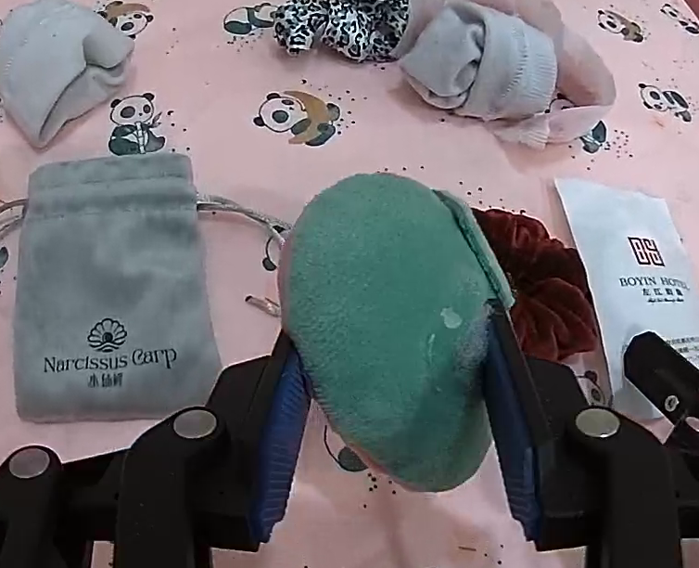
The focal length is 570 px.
Question: Give the depth of pixel column 276, row 3 relative to the camera. Use centimeters.
Answer: 27.1 cm

Question: Using depth, how far is pixel column 645, row 323 from pixel column 557, row 509? Use centimeters.
Answer: 15.3 cm

Question: depth of pixel column 373, row 129 relative to pixel column 354, row 197, how much more
Use centimeters.
Answer: 12.3 cm

